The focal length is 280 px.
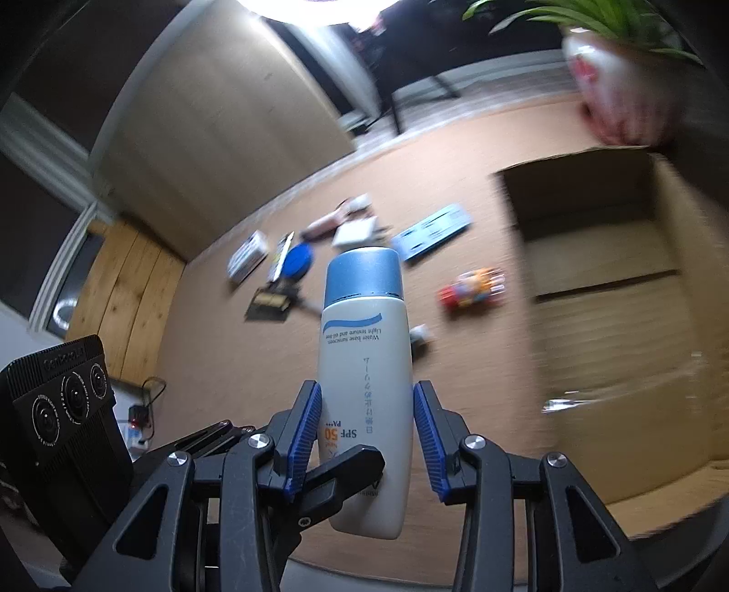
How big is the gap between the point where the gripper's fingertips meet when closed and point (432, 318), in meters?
0.129

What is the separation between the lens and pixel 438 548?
0.505ft

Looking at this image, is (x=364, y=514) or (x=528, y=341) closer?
(x=364, y=514)

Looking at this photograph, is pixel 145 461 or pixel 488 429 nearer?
pixel 145 461

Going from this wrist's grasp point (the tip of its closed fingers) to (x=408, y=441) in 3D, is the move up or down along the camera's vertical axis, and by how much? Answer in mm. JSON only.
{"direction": "down", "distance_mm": 18}

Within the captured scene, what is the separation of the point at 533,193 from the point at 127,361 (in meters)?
0.810

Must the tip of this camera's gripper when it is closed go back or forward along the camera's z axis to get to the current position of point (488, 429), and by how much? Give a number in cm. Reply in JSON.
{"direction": "forward", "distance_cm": 5.0}

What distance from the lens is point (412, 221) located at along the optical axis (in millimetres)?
297

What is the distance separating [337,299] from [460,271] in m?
0.152

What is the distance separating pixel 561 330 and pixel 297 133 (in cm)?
48.6

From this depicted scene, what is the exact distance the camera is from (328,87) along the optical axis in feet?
1.384

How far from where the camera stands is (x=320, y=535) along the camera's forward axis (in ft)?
0.666

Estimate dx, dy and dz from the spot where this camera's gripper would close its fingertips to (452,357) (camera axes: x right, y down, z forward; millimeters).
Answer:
(68, -4, 88)

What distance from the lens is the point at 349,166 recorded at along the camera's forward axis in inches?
16.62

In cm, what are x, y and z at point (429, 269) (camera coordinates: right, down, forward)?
(6.1, -4.5, 26.1)

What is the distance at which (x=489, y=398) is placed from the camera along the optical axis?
188 millimetres

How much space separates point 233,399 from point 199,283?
0.353 m

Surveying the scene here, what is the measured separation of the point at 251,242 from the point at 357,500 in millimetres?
413

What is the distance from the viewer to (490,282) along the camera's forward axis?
21.0 cm

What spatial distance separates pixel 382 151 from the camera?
15.44 inches

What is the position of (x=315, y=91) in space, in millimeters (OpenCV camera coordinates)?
(-82, -369, 346)

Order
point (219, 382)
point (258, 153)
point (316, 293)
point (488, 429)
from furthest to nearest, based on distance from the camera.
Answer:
point (258, 153) → point (219, 382) → point (316, 293) → point (488, 429)

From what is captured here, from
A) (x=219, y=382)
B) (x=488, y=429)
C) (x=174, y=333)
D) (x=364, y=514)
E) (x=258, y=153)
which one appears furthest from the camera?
(x=174, y=333)

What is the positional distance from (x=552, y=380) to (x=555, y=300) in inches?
2.46

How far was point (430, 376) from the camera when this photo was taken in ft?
0.721

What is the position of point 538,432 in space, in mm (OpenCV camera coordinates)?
(121, 82, 158)

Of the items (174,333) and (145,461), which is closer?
(145,461)
